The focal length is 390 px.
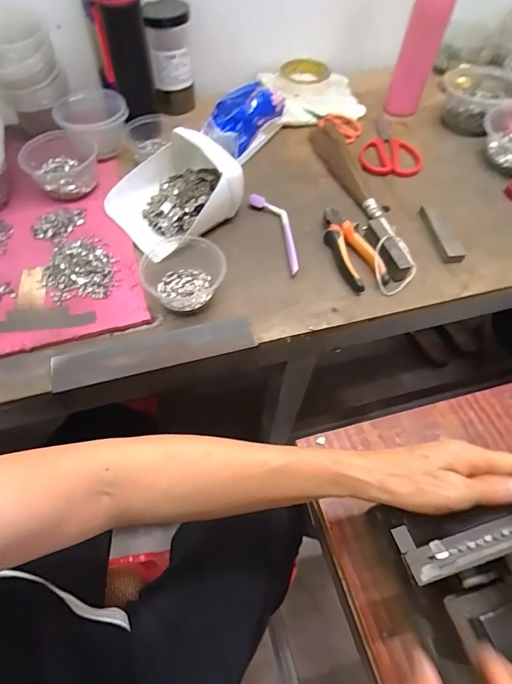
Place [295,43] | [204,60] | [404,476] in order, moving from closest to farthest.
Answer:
[404,476] → [204,60] → [295,43]

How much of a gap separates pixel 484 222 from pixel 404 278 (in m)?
0.19

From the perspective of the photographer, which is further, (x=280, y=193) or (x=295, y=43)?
(x=295, y=43)

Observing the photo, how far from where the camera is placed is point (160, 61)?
26.43 inches

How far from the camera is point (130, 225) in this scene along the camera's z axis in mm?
570

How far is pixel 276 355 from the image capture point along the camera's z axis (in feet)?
1.72

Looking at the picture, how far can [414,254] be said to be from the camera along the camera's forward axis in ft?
1.92

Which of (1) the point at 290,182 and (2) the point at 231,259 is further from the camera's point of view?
(1) the point at 290,182

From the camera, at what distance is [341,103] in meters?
0.77

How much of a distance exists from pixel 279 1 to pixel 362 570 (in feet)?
3.32

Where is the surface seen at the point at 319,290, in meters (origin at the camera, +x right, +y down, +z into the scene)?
(0.084, -0.068, 0.537)

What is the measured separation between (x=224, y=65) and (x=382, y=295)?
25.30 inches

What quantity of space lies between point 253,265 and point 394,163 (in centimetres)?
32.4

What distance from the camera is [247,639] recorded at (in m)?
0.41

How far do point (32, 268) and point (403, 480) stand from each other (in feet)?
1.69

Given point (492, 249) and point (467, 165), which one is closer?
point (492, 249)

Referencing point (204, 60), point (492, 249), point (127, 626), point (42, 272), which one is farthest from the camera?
point (204, 60)

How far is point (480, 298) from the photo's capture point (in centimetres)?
55.1

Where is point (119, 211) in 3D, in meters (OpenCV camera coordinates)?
(-0.203, -0.193, 0.568)

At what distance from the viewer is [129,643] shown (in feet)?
1.30

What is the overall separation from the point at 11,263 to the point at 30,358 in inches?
6.30

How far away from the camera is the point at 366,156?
69.8 cm

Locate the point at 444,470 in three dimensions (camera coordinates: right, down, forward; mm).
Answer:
(138, 95, 295)
